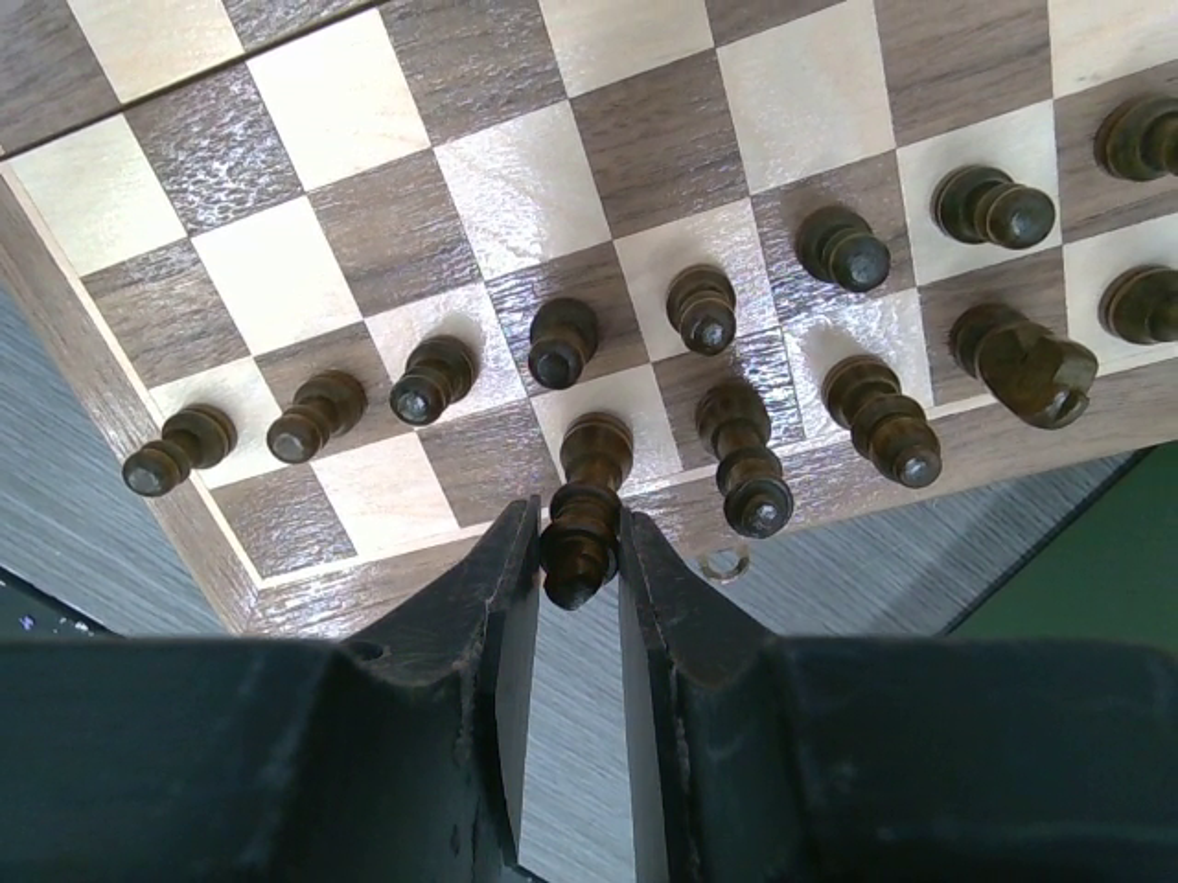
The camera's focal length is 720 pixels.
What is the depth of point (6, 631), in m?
0.248
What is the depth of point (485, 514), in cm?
18.9
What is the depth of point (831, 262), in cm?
13.5
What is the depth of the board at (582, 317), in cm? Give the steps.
Real span ≈ 24.8 cm
Edges: (30, 317), (1096, 317)
Apparent span = 1096 - 30 = 1066 px
Depth = focal length × real span / apparent span = 720 × 24.8 / 1066 = 16.8 cm
